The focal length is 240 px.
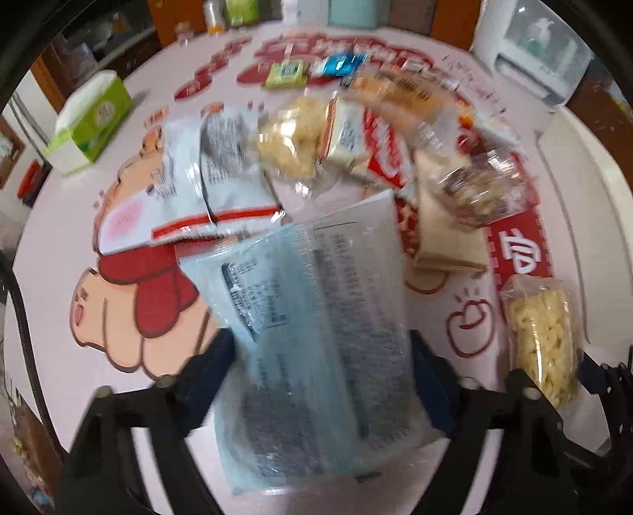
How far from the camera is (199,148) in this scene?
0.420 feet

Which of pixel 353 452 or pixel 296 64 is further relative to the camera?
pixel 296 64

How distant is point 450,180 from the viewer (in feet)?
0.431

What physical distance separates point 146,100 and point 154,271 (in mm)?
308

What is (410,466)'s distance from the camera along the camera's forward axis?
103 millimetres

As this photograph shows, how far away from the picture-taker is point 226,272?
103 millimetres

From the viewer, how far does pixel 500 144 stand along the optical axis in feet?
0.625

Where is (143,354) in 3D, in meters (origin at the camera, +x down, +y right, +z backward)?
(0.057, -0.114, -0.125)

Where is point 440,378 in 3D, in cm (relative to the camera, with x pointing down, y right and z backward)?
(3.9, 4.4, -7.2)

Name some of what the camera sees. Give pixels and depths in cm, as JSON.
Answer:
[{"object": "pale blue snack packet", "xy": [316, 317], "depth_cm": 9.2}, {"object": "nut bag", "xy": [483, 189], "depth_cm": 11.6}, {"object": "white packet", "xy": [205, 174], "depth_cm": 13.2}]

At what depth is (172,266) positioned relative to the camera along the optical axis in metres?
0.145

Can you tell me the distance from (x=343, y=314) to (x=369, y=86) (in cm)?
18.1

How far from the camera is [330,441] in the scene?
8.5 cm

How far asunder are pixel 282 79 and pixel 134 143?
0.183m

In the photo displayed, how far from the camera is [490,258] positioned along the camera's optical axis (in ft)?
0.489

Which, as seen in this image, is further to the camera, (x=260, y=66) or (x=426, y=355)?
(x=260, y=66)

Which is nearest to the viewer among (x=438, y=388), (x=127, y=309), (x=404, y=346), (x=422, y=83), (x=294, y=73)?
(x=438, y=388)
